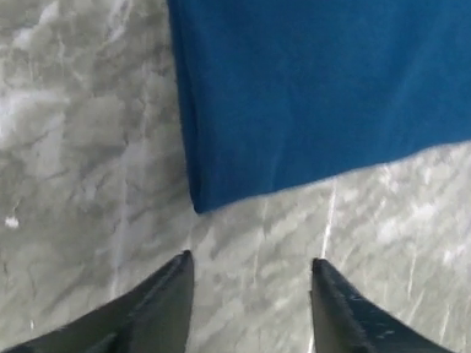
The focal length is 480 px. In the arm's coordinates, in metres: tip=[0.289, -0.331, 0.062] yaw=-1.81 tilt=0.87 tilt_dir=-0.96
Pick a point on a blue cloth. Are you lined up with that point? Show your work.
Blue cloth: at (347, 42)
Where the gripper would land if lowered vertically: (177, 227)
Offset right in the image: about 0.065 m
Offset up in the image: about 0.070 m
Image right, in the arm's axes = (cos(yaw), sin(yaw)) = (cos(-1.81), sin(-1.81)) = (-0.237, -0.972)
Image up, in the arm's axes = (-sin(yaw), cos(yaw)) = (0.972, -0.237)
Move = offset right * image right + offset up * image up = 0.065 * (-0.237, -0.972) + 0.070 * (0.972, -0.237) = (0.053, -0.080) m
New position = tip + move = (0.289, -0.331) + (0.053, -0.080) = (0.342, -0.411) m
Length of the move = sqrt(0.053^2 + (-0.080)^2) = 0.096 m
Lined up (within 0.02 m)? 0.096 >= 0.02, so no
